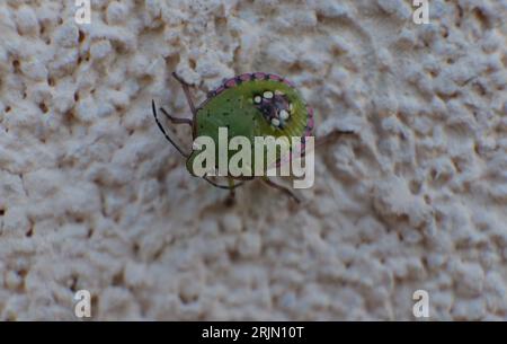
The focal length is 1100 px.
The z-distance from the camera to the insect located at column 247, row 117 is 9.2 centimetres.
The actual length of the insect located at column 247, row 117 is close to 1.6 centimetres.
